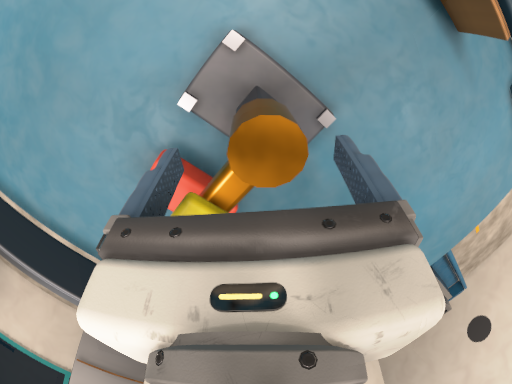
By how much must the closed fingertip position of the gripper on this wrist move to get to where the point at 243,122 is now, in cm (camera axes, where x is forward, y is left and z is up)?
(-3.0, 0.8, 1.2)

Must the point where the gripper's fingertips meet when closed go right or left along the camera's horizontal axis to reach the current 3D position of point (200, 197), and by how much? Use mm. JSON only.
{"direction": "left", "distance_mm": 40}

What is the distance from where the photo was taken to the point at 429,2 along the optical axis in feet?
0.536

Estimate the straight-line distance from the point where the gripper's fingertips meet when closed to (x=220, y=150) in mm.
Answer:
132

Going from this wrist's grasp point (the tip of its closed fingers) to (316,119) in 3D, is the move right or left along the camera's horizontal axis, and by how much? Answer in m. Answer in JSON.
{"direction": "right", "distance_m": 0.068}

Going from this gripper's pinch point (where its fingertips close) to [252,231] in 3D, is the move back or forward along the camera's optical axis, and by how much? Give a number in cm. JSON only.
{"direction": "back", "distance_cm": 8.9}

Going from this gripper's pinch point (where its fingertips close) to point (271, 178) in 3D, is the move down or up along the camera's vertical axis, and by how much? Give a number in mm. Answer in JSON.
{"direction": "down", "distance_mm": 19}

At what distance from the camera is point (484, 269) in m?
2.282

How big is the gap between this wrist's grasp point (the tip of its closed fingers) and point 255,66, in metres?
0.111

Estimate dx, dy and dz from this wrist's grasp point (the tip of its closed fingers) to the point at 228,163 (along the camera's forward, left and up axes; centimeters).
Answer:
(-0.4, 1.9, -0.9)

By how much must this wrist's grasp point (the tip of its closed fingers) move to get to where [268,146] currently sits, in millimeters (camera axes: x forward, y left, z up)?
(-21, -7, 0)

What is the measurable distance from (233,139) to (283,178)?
0.043 metres

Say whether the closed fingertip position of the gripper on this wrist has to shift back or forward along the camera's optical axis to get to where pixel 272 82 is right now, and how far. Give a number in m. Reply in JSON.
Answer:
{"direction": "forward", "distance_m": 0.061}

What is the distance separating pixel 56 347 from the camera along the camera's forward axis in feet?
6.246

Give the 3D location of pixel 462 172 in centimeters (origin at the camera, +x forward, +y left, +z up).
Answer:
(31.6, -38.9, 3.7)

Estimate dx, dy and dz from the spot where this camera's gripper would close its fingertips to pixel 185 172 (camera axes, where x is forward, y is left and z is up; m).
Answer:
(0.104, 0.084, -0.005)

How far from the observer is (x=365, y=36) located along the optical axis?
20.3cm

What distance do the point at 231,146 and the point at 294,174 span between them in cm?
4.6

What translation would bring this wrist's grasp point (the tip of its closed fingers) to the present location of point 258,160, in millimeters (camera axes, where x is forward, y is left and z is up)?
(-15, -1, -8)

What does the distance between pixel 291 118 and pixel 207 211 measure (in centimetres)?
8.3
